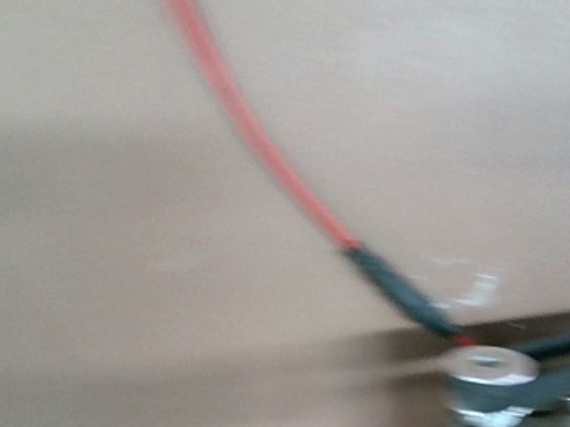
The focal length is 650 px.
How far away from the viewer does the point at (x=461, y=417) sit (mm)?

217

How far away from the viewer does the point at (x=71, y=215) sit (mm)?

250

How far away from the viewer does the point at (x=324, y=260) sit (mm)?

263

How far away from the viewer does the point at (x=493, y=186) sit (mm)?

263

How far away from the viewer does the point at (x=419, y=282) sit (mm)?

268

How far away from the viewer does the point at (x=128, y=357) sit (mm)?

263

